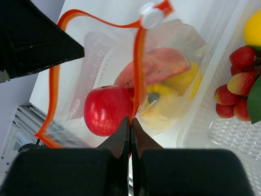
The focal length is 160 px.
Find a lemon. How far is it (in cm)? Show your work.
Position in the image: (254, 28)
Opposite edges: (251, 15), (251, 45)
Size in pixels = 45 - 15 = 30 px
True size ≈ 5.0 cm
Distance from the camera = focal length × true size / size in pixels = 160 × 5.0 / 30 = 26.7 cm
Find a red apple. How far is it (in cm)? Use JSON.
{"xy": [107, 111], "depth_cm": 17.4}
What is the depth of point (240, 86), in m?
0.245
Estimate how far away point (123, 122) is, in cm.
12.5
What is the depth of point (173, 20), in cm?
40.0
